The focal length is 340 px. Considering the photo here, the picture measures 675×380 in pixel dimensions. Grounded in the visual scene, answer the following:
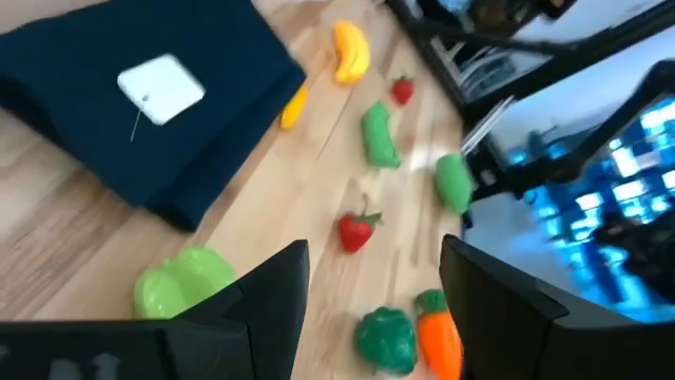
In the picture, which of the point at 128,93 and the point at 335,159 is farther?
the point at 335,159

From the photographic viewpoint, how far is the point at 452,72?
78.3 cm

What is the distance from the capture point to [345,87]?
41.6cm

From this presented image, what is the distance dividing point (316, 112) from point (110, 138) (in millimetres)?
210

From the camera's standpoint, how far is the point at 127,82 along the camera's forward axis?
0.200 metres

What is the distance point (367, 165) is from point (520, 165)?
0.620 m

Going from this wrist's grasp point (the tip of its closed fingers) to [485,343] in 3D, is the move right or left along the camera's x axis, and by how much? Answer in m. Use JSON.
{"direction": "right", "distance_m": 0.023}

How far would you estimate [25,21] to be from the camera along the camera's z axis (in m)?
0.182

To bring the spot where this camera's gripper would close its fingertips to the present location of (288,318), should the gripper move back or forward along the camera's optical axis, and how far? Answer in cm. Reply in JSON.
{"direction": "back", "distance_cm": 3.0}

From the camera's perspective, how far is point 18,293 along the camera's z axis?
14.5 cm

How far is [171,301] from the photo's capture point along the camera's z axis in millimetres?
165

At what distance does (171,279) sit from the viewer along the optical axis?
0.168 metres

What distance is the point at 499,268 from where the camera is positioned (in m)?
0.081

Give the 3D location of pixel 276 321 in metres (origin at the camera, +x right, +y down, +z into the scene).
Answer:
(-0.013, 0.027, 0.071)

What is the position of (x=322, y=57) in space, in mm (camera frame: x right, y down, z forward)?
(-22, -160, 402)

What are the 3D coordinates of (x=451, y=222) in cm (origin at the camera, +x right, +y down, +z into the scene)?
(17.0, 4.3, 52.0)

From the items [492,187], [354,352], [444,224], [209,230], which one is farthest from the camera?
[492,187]

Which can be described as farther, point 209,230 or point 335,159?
point 335,159

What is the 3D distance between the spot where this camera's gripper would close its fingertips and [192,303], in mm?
111

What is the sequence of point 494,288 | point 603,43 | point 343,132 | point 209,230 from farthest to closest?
point 603,43 → point 343,132 → point 209,230 → point 494,288

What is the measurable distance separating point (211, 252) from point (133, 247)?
42mm

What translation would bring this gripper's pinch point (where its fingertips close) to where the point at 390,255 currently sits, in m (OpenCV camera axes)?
(0.044, 0.048, 0.257)

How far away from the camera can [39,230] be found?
0.516ft

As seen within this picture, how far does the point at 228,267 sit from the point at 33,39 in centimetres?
15.3

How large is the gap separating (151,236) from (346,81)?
290mm

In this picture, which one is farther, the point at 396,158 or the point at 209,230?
the point at 396,158
